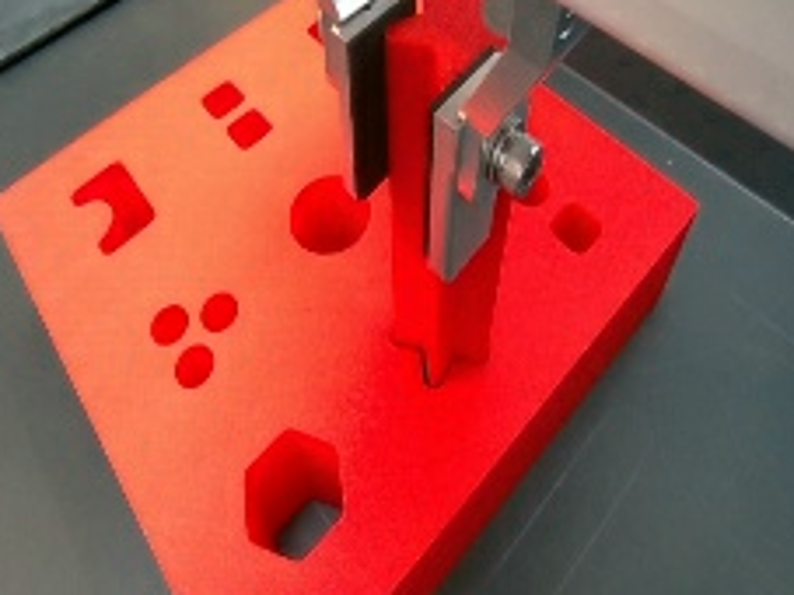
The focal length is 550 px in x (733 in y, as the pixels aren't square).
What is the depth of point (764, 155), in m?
0.28
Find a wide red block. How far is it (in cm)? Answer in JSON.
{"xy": [215, 306], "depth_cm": 22.1}
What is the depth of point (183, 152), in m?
0.26
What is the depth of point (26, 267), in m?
0.23
